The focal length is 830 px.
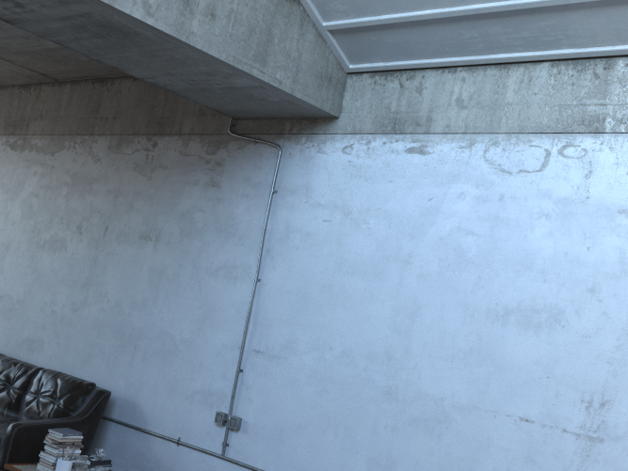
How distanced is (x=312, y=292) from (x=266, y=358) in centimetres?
62

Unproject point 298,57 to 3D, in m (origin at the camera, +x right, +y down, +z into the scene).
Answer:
(-0.11, -1.25, 5.82)

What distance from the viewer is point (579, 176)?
196 inches

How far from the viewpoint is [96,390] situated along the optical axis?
23.1ft

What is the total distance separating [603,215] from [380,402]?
1.86 metres

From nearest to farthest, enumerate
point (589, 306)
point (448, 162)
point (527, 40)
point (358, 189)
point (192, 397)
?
1. point (589, 306)
2. point (527, 40)
3. point (448, 162)
4. point (358, 189)
5. point (192, 397)

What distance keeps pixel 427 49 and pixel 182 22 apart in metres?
1.71

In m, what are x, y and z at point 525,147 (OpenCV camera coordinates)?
(1.32, -0.55, 5.23)

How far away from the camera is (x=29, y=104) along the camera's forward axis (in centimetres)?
902

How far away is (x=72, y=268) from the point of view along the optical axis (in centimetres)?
795

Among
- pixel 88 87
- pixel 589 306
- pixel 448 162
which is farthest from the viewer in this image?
pixel 88 87

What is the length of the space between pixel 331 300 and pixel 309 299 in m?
0.20

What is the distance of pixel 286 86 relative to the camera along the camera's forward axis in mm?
5748

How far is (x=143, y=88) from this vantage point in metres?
7.79

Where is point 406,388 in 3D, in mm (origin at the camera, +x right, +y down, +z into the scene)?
(595, 991, 5441)

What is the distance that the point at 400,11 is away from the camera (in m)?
5.48

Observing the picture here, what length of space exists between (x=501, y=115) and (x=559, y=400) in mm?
1818

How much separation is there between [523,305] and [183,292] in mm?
3001

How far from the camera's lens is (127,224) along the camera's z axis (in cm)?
755

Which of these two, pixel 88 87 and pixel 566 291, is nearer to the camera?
pixel 566 291

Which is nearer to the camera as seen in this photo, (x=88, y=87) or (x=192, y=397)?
(x=192, y=397)

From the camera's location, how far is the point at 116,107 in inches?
315

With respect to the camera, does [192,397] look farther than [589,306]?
Yes
